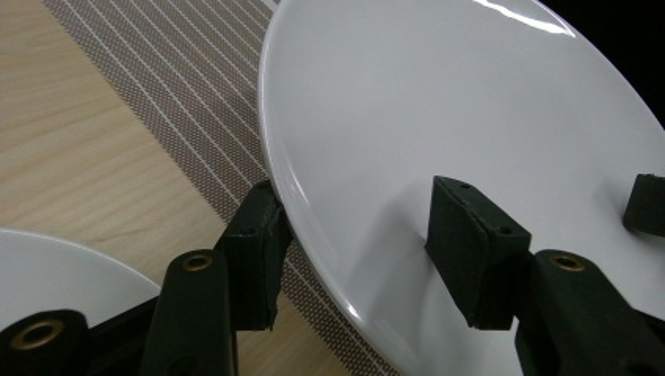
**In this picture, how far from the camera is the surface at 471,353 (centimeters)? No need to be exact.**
8

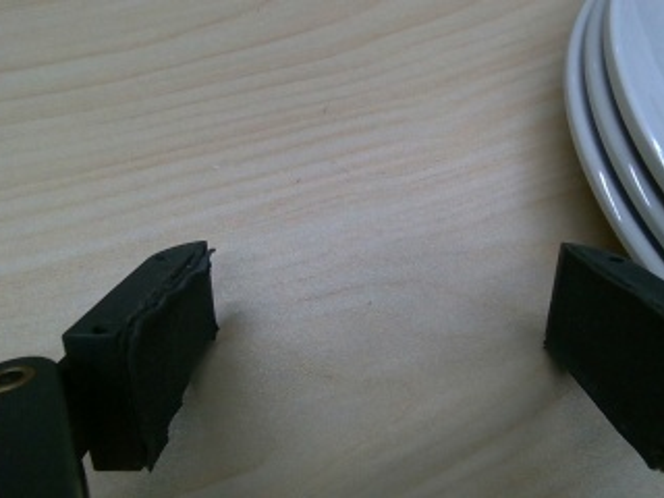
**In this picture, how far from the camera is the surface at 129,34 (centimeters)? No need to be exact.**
16

